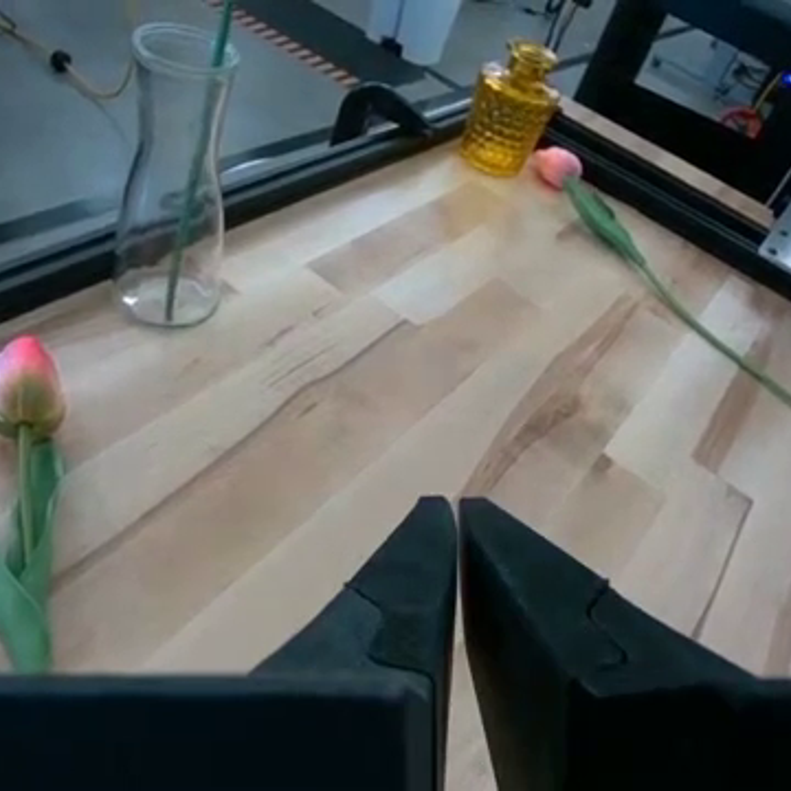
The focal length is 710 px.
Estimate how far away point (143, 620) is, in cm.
27.4
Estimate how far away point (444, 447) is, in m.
0.383
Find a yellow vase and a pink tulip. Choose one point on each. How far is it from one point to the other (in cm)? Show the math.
Yellow vase: pixel (515, 99), depth ≈ 58.8 cm
Pink tulip: pixel (23, 394), depth ≈ 29.7 cm
Offset in the image plane ≈ 35.6 cm
Depth offset = 58.8 - 29.7 = 29.1 cm
Distance = √(offset in the image plane² + depth offset²) = √(35.6² + 29.1²) = 46.0 cm
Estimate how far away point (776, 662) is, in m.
0.343
